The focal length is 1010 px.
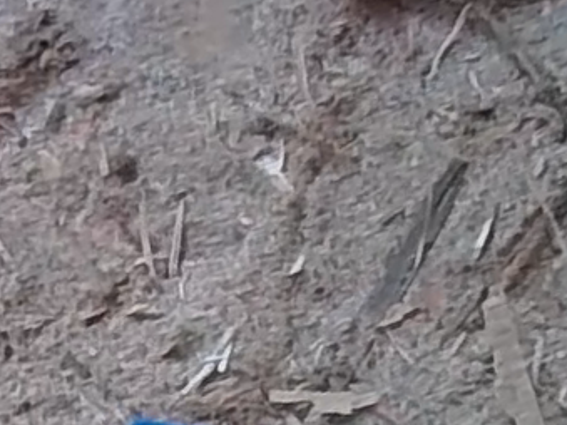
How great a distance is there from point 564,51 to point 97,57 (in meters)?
0.254

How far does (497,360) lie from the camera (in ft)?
1.635

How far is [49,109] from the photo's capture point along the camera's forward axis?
542 mm

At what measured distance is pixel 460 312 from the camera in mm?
517

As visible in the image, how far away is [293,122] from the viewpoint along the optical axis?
0.541 meters

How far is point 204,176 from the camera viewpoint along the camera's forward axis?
1.756 feet

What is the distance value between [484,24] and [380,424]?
22.7 cm

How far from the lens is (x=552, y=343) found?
1.682 feet

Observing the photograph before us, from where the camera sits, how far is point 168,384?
0.492 m

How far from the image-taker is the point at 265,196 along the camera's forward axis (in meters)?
0.528

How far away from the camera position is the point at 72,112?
0.543 m

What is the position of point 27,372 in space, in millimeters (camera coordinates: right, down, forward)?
(-129, 80, 504)

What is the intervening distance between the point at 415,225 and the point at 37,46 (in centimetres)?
22.4

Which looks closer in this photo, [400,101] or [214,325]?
[214,325]

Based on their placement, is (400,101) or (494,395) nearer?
(494,395)

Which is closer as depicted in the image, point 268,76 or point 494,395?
point 494,395

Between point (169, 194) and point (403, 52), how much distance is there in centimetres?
15.1

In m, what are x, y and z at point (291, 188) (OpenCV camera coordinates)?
(0.004, -0.013, 0.529)

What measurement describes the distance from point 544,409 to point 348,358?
10.0cm

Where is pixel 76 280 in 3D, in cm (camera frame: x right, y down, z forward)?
(-10.6, 3.5, 51.5)

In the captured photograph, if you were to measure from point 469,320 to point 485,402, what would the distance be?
4.2cm
